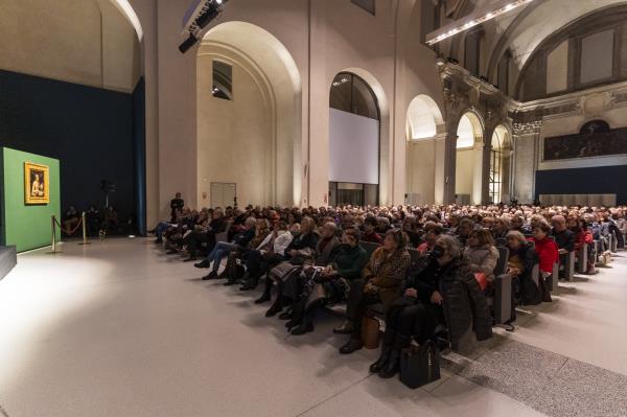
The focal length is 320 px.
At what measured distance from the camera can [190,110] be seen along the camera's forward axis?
11.0 metres

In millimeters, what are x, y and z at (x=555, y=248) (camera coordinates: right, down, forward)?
(3466, 569, 4527)

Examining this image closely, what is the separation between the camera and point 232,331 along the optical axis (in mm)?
3508

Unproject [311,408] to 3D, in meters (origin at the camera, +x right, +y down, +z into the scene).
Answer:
(-0.01, 1.41, 2.24)

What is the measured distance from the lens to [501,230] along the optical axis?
5.55m

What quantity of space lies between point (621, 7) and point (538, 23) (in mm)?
4676

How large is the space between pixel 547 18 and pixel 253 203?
85.0ft

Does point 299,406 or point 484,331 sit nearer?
point 299,406

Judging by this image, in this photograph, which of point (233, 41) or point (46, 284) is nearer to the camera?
point (46, 284)

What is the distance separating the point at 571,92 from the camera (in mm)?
24391

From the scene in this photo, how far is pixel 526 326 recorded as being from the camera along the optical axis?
374cm

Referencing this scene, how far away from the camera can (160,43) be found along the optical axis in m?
10.4

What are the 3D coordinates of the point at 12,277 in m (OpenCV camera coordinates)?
(-5.39, 1.23, 5.65)

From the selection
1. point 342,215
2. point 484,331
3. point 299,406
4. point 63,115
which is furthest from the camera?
point 63,115

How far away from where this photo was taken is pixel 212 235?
7289 mm

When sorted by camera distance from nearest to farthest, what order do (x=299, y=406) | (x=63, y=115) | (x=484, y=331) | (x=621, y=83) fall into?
(x=299, y=406) → (x=484, y=331) → (x=63, y=115) → (x=621, y=83)

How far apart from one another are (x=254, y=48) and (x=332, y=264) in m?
13.1

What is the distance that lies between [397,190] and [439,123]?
21.0 feet

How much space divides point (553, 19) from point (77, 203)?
3255 centimetres

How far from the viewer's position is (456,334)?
2.73m

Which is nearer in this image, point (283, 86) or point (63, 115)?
point (63, 115)

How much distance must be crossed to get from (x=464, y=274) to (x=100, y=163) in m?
13.9

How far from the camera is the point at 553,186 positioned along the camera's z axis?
25266 mm
